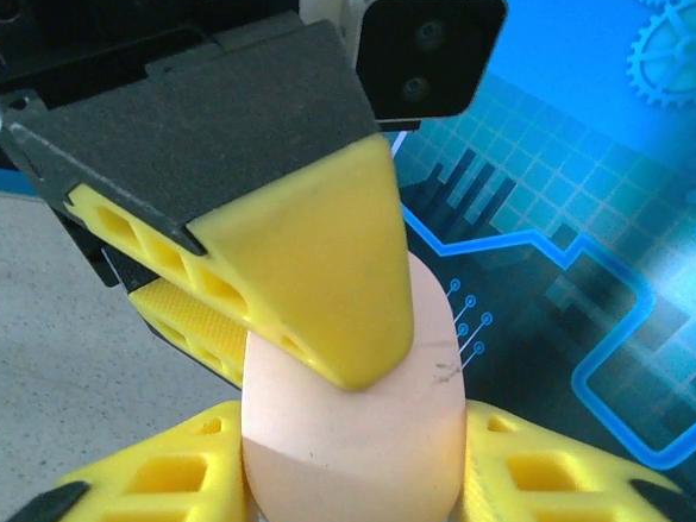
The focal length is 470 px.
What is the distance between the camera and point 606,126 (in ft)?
1.832

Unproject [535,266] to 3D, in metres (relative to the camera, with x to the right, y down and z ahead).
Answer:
(0.247, 0.008, 0.612)

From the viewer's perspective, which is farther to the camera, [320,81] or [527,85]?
[527,85]

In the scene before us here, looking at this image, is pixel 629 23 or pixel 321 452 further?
pixel 629 23

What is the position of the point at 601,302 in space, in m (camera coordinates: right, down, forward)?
(0.298, 0.049, 0.545)

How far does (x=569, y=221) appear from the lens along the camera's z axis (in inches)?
22.95

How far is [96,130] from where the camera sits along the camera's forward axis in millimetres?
69

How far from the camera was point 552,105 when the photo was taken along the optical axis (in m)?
0.613

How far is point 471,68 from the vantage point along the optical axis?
13.8 cm

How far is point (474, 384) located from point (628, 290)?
243 millimetres

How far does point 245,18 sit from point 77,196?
0.046 meters

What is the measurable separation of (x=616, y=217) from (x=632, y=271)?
66 mm

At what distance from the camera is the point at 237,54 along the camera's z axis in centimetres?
7.9

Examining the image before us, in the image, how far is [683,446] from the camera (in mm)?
471

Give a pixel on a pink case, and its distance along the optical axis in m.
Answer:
[358,433], 0.076 m

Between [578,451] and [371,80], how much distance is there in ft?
0.352

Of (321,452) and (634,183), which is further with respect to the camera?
(634,183)

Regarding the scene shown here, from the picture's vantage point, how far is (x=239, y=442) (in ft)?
0.248
